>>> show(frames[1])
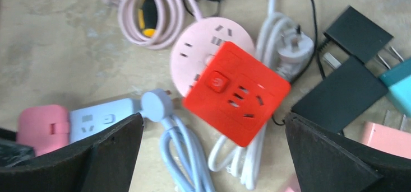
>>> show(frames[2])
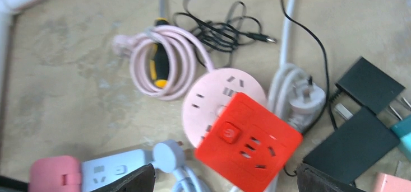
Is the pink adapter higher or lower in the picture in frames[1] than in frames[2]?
higher

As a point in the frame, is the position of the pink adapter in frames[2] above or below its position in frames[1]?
below

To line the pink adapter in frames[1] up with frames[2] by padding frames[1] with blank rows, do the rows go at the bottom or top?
top

